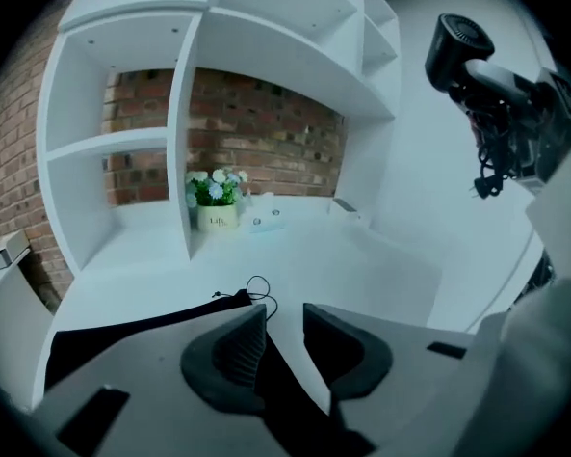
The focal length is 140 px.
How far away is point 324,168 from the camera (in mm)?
753

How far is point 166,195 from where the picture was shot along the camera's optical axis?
43.6cm

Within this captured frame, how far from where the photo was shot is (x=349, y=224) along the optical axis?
25.39 inches

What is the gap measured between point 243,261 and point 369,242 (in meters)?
0.457

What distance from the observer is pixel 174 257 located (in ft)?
0.904

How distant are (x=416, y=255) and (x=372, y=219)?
25.1 centimetres

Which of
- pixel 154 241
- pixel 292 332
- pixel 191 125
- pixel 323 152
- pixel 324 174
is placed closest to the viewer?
pixel 292 332

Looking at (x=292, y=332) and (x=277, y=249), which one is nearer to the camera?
(x=292, y=332)

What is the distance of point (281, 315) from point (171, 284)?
0.206m

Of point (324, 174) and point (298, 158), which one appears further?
point (324, 174)

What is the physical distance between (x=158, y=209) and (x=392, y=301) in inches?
27.11

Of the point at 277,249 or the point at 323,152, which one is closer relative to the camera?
the point at 277,249

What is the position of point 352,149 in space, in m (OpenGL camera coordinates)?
(0.339, 0.401, -0.649)

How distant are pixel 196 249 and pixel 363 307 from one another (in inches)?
15.37

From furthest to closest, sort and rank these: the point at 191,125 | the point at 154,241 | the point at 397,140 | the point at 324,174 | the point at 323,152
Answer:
the point at 324,174, the point at 323,152, the point at 397,140, the point at 191,125, the point at 154,241

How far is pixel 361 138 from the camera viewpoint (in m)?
0.595

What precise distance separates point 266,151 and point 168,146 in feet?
1.443

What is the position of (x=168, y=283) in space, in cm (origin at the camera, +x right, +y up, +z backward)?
(-21.8, -10.1, -21.6)

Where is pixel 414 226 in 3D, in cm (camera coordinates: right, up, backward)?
(51.4, 1.4, -46.6)

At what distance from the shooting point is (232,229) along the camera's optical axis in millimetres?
430

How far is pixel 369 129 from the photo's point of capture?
0.551 metres

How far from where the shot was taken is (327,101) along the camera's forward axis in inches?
19.07

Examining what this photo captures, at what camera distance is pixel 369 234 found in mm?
576
